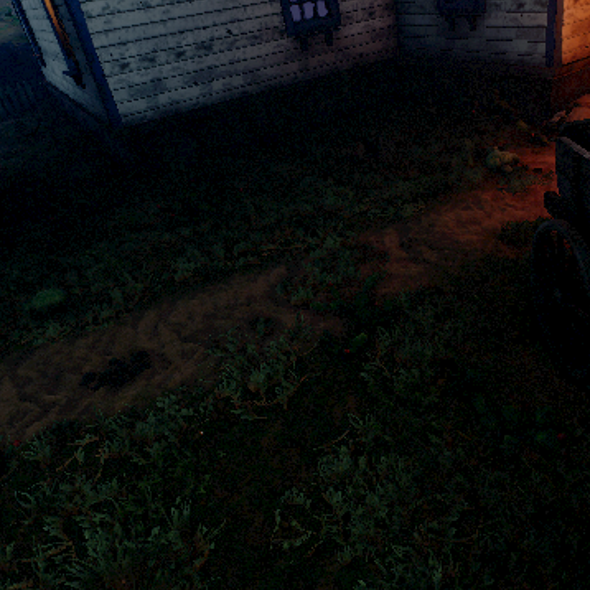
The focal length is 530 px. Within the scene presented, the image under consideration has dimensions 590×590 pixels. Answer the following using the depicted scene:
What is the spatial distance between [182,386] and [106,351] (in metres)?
1.13

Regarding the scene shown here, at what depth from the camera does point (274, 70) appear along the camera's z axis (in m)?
9.90

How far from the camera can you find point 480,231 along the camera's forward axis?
5.82m

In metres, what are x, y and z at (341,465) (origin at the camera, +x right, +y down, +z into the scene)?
(0.33, 1.11, 3.50)

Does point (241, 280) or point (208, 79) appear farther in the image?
point (208, 79)

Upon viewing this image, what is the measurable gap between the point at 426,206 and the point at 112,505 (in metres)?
4.83

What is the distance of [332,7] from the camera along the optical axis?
388 inches

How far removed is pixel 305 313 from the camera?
5187 mm

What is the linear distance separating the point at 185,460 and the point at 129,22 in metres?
7.45

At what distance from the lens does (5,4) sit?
27274 millimetres

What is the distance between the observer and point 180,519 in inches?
134

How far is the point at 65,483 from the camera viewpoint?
3.94 metres

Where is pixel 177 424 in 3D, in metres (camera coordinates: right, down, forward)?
(-0.86, 0.97, 4.23)

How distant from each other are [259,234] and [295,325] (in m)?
2.10

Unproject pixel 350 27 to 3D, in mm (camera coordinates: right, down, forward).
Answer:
(1138, -5349, 10211)

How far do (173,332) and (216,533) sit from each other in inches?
98.8

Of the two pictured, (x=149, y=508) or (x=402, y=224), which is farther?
(x=402, y=224)

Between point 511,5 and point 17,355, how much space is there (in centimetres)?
848

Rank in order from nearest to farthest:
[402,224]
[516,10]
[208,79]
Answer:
[402,224] → [516,10] → [208,79]

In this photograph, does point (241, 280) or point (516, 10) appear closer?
point (241, 280)

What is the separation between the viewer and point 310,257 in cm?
603

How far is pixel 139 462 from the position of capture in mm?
3966

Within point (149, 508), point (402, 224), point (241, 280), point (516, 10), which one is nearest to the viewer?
point (149, 508)
